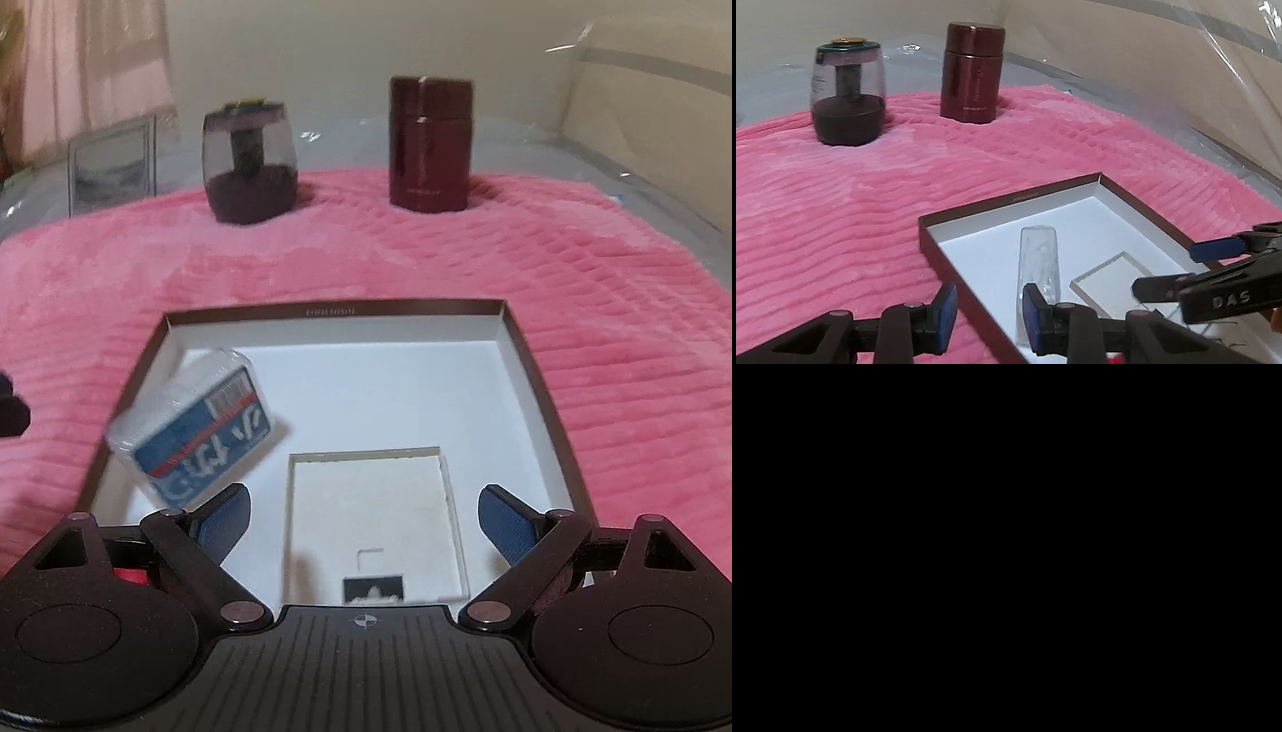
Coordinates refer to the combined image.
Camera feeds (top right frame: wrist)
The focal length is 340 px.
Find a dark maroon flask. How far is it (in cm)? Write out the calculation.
Location: (973, 74)
Edges: (942, 71), (1000, 77)
Size in the image = √((1000 − 942)² + (77 − 71)²) = 58 px
Actual size ≈ 10.9 cm
Distance = focal length × actual size / size in the image = 340 × 10.9 / 58 = 63.9 cm
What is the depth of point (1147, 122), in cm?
81.0
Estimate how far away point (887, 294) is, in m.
0.261
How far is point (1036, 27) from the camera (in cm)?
124.4
